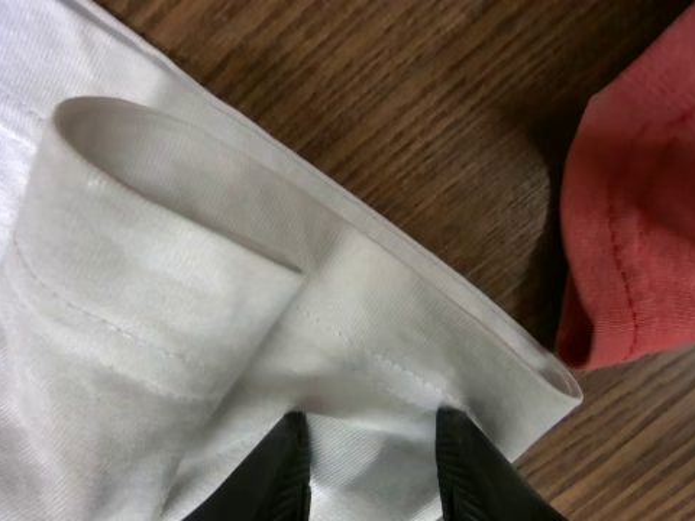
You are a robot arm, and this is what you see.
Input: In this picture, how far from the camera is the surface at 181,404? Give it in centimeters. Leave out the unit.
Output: 9.9
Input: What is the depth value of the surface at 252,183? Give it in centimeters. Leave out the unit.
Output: 8.9
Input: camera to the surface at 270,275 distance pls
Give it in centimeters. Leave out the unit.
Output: 9.1
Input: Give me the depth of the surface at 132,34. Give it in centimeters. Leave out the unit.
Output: 8.3
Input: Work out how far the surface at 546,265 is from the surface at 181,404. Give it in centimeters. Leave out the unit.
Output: 7.9
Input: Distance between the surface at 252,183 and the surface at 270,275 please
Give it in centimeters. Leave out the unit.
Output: 1.8
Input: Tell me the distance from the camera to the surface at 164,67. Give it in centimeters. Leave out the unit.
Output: 8.4
